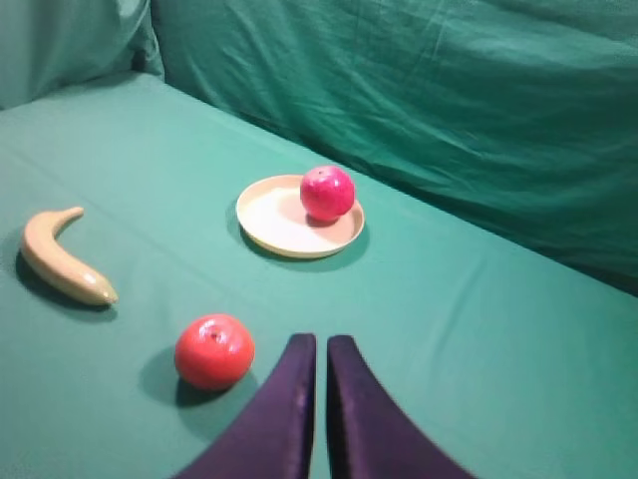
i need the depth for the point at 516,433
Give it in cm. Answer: 50.0 centimeters
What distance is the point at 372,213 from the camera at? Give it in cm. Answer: 76.6 centimeters
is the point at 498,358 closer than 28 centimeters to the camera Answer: no
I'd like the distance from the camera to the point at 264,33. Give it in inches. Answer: 34.8 inches
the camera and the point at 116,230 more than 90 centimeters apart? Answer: no
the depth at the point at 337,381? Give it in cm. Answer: 9.3 centimeters
